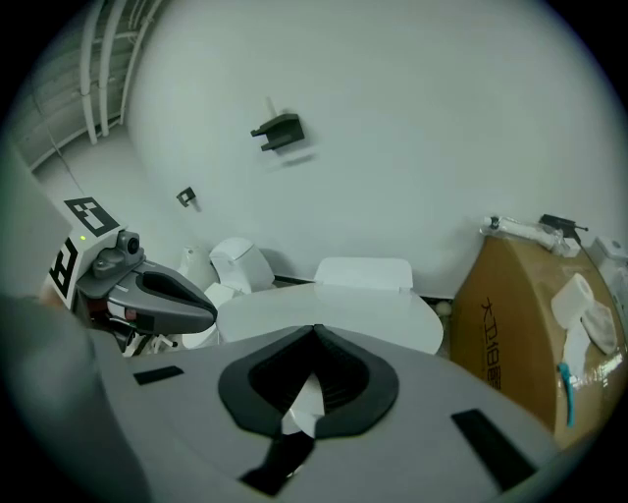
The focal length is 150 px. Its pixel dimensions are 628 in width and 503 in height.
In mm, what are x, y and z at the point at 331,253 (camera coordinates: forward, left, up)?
(862, -95, 5)

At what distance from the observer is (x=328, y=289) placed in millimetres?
559

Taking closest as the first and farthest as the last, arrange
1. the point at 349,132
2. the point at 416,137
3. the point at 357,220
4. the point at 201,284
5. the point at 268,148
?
the point at 416,137 → the point at 349,132 → the point at 268,148 → the point at 357,220 → the point at 201,284

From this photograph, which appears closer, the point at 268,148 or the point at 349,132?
the point at 349,132

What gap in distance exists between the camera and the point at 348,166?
0.498m

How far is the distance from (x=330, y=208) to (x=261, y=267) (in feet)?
1.806

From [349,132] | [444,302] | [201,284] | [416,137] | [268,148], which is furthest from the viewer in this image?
[201,284]

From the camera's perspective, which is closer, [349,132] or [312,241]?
[349,132]

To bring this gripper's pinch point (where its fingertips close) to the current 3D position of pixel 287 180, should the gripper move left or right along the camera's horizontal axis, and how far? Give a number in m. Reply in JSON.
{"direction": "left", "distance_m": 0.117}

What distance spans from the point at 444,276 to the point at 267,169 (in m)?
1.044

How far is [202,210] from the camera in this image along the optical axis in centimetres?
112.2

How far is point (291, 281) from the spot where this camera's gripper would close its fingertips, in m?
1.219

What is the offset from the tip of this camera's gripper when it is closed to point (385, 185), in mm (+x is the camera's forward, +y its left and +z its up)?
(386, -267, 312)

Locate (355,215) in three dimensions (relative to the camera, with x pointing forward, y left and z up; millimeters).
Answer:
(632, -180, 174)

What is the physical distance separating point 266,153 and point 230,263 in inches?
24.68

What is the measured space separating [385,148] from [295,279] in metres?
1.084

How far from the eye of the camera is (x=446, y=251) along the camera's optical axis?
54.3 centimetres

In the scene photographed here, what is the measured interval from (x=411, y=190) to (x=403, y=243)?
9.77 inches

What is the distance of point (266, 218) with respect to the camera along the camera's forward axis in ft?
2.856

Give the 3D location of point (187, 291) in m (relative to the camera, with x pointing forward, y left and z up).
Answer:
(0.128, 0.135, -0.039)

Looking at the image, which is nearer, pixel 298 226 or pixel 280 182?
pixel 280 182

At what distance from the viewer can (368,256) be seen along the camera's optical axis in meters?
0.762

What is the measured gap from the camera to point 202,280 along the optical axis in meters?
1.362

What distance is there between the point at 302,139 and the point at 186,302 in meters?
0.617

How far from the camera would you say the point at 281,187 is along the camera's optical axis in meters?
0.678

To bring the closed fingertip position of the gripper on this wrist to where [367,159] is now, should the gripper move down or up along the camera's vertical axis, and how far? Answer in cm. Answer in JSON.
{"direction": "up", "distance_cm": 38.9}

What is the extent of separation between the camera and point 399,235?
0.604 m
